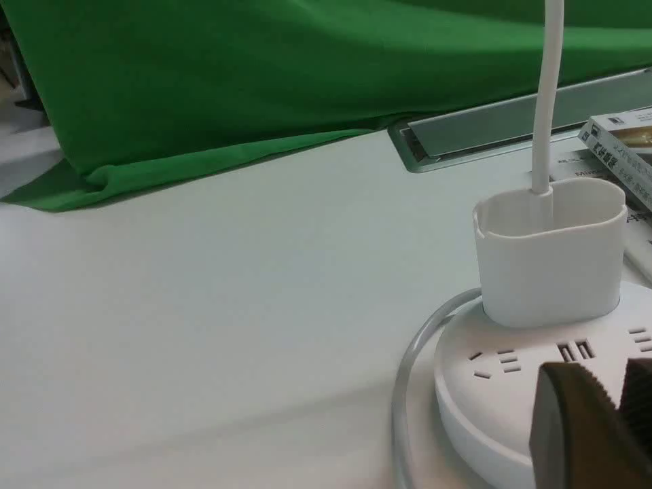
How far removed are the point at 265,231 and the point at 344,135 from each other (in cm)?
17.0

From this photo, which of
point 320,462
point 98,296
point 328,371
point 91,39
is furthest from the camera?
point 91,39

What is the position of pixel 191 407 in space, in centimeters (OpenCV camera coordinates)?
(-7.5, 9.2, 35.0)

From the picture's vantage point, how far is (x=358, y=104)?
60.8 centimetres

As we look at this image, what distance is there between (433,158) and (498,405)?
0.311 m

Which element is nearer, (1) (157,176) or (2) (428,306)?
(2) (428,306)

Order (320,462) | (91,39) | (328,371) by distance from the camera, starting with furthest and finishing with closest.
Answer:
(91,39)
(328,371)
(320,462)

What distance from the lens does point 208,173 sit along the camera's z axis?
0.612 meters

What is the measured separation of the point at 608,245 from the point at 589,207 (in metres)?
0.025

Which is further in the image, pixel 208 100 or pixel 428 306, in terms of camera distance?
pixel 208 100

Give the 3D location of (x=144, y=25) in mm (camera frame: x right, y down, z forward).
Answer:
(-160, -194, 561)

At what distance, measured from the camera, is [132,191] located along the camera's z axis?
612 millimetres

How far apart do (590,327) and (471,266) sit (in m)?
0.116

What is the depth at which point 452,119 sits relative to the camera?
0.600 metres

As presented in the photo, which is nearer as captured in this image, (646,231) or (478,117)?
(646,231)

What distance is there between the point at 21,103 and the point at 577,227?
2.859 feet

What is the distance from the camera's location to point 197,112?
0.609 meters

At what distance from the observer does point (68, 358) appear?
1.352 ft

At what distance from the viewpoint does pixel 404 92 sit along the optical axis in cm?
60.4

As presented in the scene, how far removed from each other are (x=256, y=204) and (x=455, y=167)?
0.574ft

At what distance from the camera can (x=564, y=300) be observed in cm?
29.2

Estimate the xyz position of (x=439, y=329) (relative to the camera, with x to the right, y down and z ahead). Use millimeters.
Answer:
(67, 50, 360)

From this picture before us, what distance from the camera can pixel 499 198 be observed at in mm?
299
